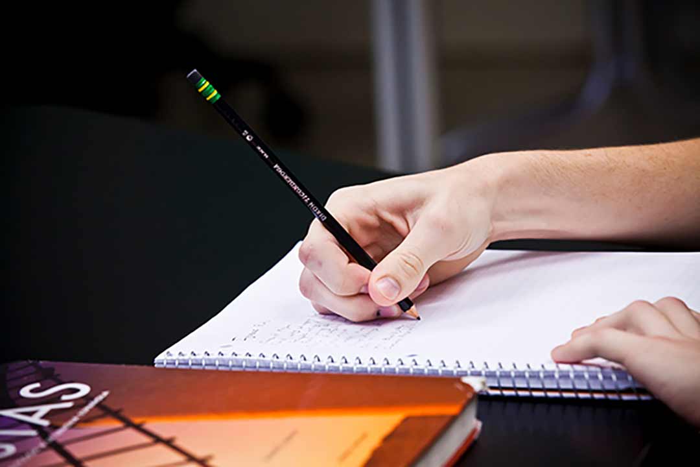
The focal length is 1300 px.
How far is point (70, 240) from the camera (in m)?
0.911
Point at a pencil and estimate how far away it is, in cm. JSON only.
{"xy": [290, 178], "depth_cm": 73.5}
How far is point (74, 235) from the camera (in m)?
0.921
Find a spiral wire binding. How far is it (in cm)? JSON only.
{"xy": [495, 375], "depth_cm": 64.8}
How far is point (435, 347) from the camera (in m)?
0.679
